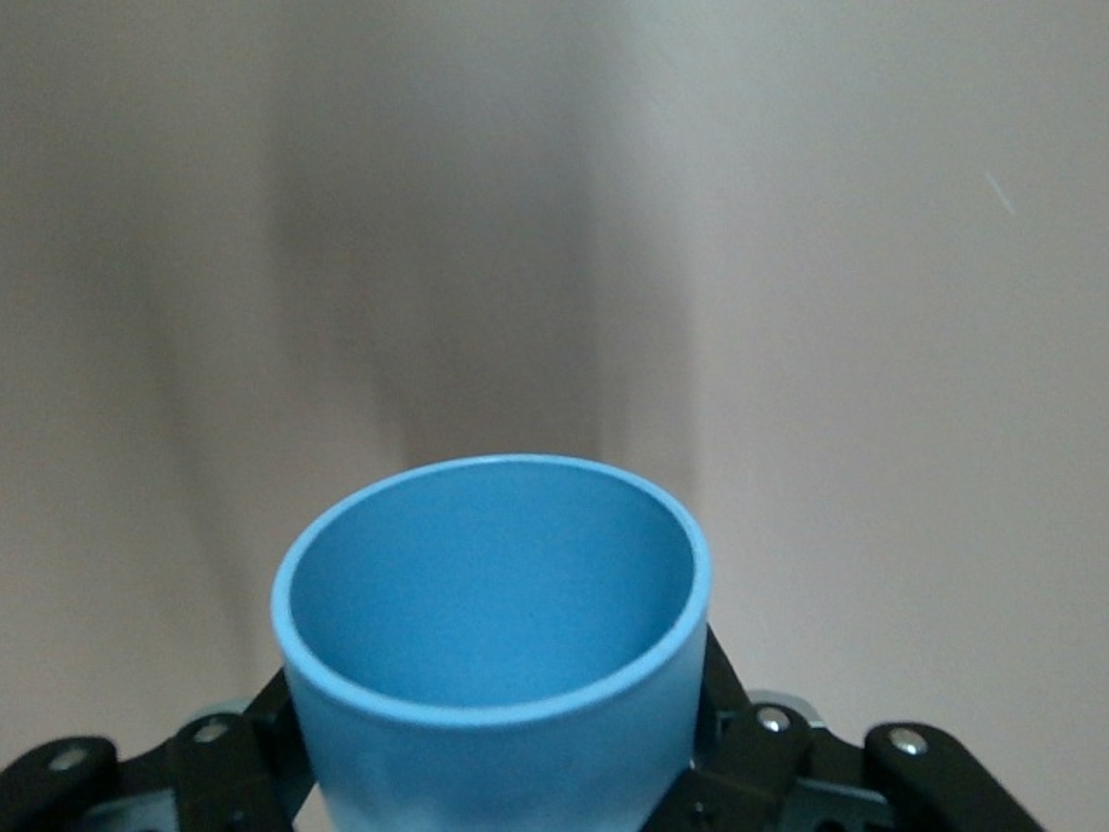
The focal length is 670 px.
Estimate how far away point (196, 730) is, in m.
0.113
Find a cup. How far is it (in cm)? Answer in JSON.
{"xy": [491, 616], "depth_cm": 16.4}
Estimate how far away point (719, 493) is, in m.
0.215
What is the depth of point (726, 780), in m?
0.094
